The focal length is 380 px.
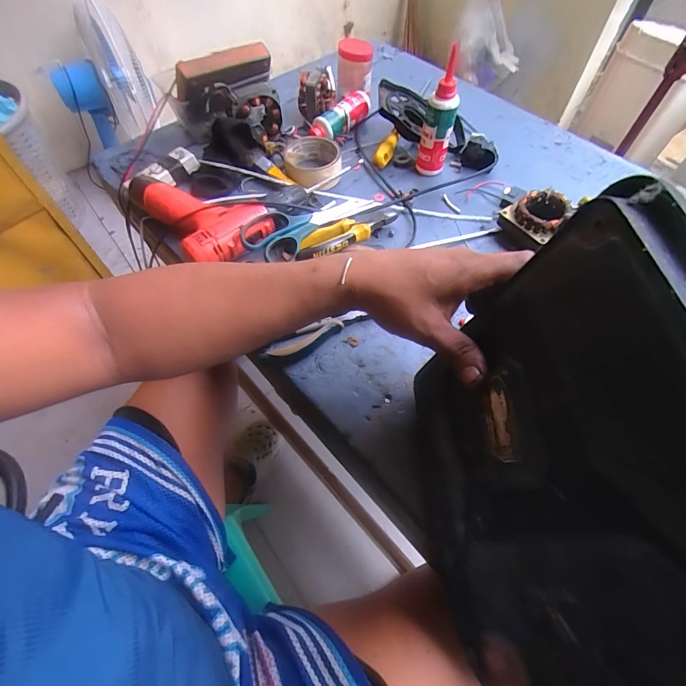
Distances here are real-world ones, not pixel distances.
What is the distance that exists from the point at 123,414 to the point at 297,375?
0.864ft

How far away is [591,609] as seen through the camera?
183 millimetres

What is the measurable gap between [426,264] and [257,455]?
2.626 feet

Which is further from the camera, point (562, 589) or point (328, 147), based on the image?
point (328, 147)

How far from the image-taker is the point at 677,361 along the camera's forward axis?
0.155 meters

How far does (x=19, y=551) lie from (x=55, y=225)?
99.7 centimetres

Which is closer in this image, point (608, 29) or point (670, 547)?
point (670, 547)

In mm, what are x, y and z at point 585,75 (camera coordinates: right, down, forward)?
(1001, -1104, 1572)

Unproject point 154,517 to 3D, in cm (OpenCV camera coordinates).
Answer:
(-22.0, 20.4, 44.5)

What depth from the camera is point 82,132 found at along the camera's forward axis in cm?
151.6

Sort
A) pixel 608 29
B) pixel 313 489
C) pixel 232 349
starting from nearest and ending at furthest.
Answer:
1. pixel 232 349
2. pixel 313 489
3. pixel 608 29

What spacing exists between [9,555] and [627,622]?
1.123 feet

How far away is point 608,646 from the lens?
0.570 feet

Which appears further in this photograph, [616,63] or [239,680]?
[616,63]

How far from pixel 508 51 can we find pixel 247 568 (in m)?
2.224

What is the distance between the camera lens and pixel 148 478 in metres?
0.463

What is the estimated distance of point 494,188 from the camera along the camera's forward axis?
578 millimetres

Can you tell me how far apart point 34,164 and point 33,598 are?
159.4 centimetres

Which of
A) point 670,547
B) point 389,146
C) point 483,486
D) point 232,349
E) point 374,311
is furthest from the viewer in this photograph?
point 389,146

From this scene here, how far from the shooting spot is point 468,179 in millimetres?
563

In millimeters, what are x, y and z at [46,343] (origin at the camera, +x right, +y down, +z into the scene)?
(-218, 0, 279)

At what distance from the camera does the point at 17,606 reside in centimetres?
22.7

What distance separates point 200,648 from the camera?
0.351m
